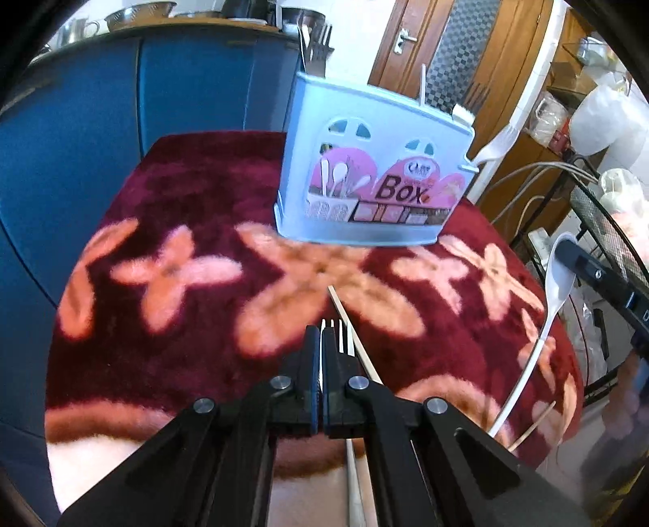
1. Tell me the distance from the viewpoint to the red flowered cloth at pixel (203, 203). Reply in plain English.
Estimated at 0.227 m.
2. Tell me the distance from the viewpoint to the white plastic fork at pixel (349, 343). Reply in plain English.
Estimated at 0.156 m.
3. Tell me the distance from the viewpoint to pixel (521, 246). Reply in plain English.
Estimated at 0.467 m.
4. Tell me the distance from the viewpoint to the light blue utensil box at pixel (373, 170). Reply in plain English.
Estimated at 0.179 m.
